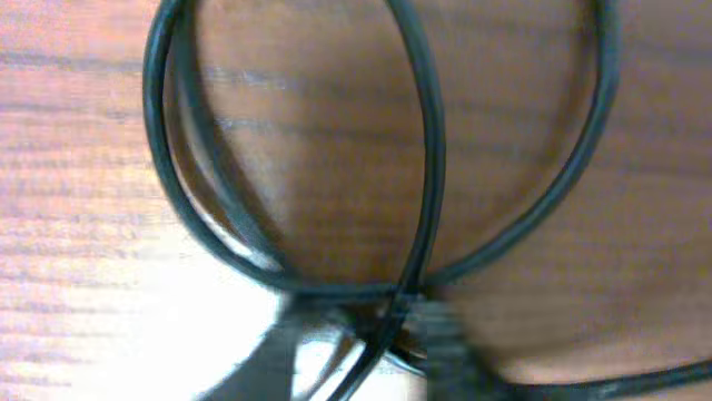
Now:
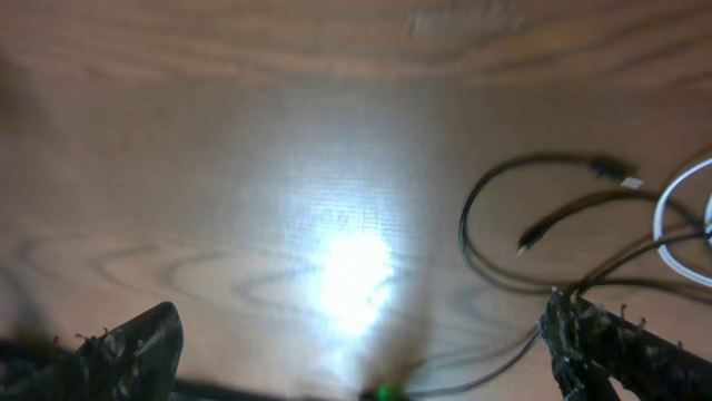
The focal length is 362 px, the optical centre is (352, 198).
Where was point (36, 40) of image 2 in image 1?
out of view
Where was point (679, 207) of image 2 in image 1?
out of view
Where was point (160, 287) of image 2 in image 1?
out of view
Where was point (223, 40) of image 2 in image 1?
out of view
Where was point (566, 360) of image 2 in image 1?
on the gripper
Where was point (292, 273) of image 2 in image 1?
out of view
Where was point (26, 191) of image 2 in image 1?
out of view
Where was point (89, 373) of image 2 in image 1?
on the gripper
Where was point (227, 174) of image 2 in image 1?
out of view
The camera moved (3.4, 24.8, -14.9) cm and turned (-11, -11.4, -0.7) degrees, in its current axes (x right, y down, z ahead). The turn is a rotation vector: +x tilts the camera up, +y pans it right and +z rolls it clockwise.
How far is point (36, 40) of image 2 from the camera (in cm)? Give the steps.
Match in image 1: out of view, so can't triangulate
Depth ≈ 34.8 cm
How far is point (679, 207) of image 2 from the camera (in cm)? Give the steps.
Match in image 1: out of view, so can't triangulate
Depth ≈ 28.0 cm
